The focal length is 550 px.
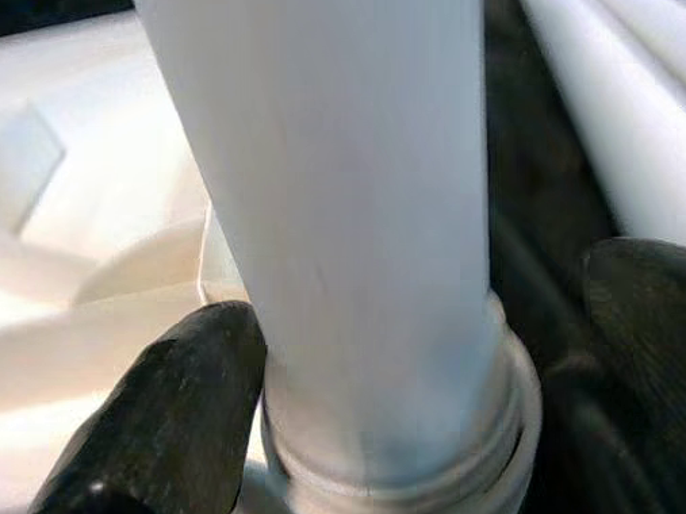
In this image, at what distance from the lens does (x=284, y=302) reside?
71mm

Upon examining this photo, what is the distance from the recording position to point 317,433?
0.083 metres

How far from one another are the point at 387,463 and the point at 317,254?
3.6cm

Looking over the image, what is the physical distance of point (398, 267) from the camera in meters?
0.064

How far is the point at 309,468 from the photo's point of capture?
0.282ft

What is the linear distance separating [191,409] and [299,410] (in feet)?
0.060

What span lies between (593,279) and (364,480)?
51 millimetres

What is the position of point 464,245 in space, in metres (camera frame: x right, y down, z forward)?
(0.015, -0.001, 0.067)

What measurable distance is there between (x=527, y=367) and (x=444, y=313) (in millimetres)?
35

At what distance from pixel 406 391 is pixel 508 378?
0.023 meters

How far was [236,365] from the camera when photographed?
0.276ft

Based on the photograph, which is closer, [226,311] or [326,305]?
[326,305]

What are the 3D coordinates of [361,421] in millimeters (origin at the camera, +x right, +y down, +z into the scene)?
(3, 23, 78)

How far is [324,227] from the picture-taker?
2.40 inches

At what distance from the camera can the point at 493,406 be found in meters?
0.084

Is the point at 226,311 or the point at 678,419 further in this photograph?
the point at 226,311

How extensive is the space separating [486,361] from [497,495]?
20 millimetres

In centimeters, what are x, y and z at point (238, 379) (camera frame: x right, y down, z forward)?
(-1.6, 1.8, 8.4)

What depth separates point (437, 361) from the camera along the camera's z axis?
0.240 feet

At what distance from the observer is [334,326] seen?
0.227 feet
